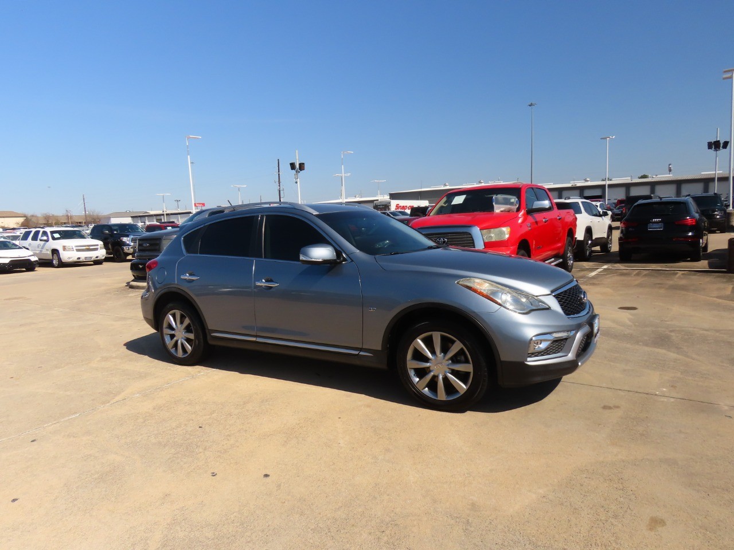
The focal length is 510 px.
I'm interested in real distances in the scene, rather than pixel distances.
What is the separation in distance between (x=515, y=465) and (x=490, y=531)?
0.70 m

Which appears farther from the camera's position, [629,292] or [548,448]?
[629,292]

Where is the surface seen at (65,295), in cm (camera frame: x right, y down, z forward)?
(-722, 49, 1219)

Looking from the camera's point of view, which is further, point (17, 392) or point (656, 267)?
point (656, 267)

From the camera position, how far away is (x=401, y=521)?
2.76 m

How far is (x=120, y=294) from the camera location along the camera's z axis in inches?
468

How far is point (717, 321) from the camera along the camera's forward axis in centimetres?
664

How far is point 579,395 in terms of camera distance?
14.3 ft

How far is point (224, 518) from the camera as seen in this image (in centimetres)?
286

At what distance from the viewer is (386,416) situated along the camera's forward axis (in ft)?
13.4

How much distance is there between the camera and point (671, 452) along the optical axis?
3336 millimetres

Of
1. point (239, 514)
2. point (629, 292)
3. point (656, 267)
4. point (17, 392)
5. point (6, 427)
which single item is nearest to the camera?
point (239, 514)

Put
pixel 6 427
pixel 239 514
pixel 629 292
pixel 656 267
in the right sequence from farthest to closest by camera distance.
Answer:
pixel 656 267 > pixel 629 292 > pixel 6 427 > pixel 239 514

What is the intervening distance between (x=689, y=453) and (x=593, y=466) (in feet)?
2.22

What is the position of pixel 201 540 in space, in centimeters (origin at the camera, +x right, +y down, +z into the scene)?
(-87, 140, 268)

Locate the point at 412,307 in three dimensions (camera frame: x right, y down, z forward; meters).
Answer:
(0.36, 0.26, 4.06)

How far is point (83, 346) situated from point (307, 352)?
12.9 feet

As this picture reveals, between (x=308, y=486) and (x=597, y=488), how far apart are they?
1711mm

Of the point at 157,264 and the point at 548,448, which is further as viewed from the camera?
the point at 157,264

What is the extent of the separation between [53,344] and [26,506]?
465 centimetres

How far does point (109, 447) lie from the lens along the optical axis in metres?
3.79

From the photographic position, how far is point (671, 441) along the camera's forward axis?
11.4ft

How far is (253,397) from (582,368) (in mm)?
3204
